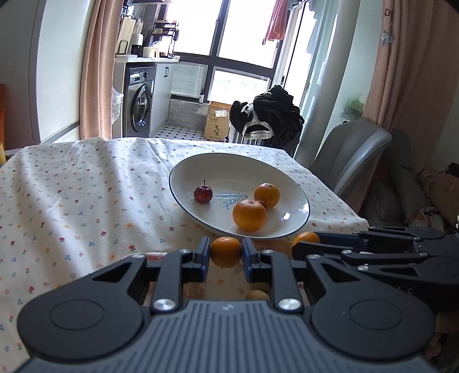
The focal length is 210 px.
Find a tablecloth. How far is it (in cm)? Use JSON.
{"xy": [85, 200], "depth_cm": 25.9}
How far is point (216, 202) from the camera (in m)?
0.32
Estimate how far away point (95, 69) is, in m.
0.83
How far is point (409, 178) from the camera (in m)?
1.00
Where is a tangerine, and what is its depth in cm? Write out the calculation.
Pixel: (225, 250)
Endpoints: (226, 236), (226, 267)
Size in pixels = 267 − 236 = 31 px
True size ≈ 2.1 cm
Distance from the camera = focal length × true size ÷ size in pixels = 210 × 2.1 ÷ 31 = 14.2 cm
